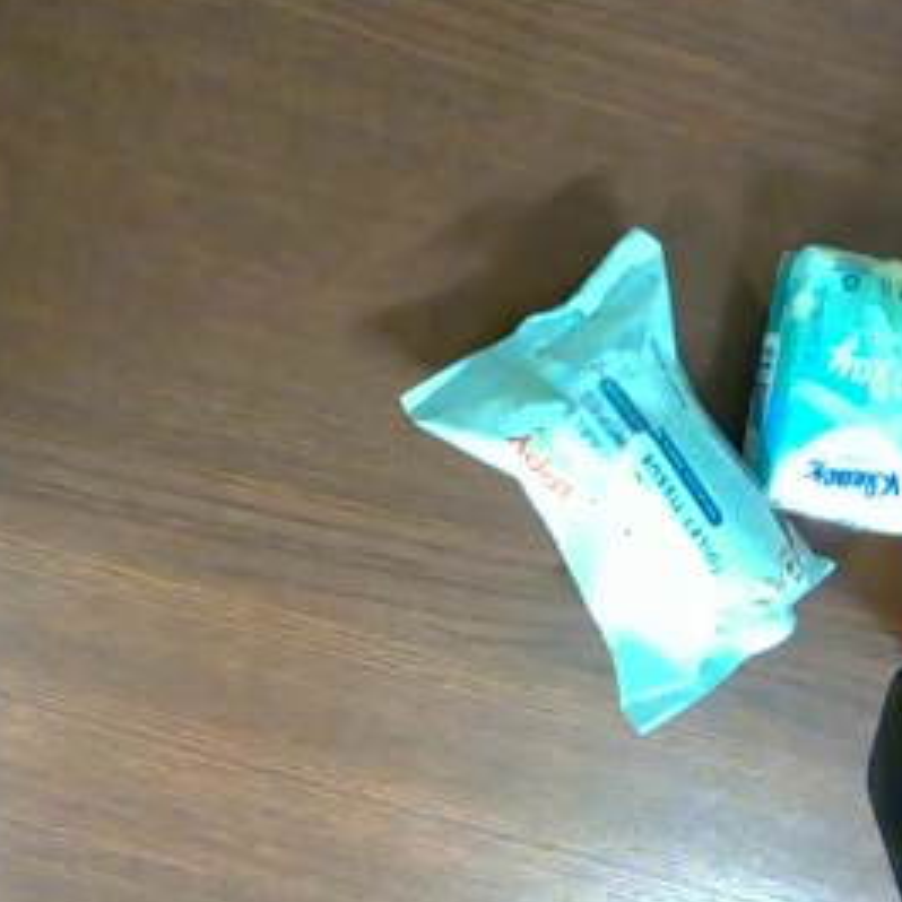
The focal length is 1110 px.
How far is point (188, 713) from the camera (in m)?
0.36
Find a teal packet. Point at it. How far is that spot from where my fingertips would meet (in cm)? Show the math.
Where the fingertips would meet: at (329, 738), depth ≈ 9.5 cm
Teal packet: at (564, 408), depth ≈ 30.2 cm
Ahead = object depth − fingertip depth = 30.2 − 9.5 = 20.7 cm
Right of the fingertips ≈ 6.2 cm
Down from the fingertips ≈ -1.7 cm
Distance = √(ahead² + right² + down²) = √(20.7² + 6.2² + (-1.7)²) = 21.7 cm
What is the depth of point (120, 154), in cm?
34.0
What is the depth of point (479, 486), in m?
0.35
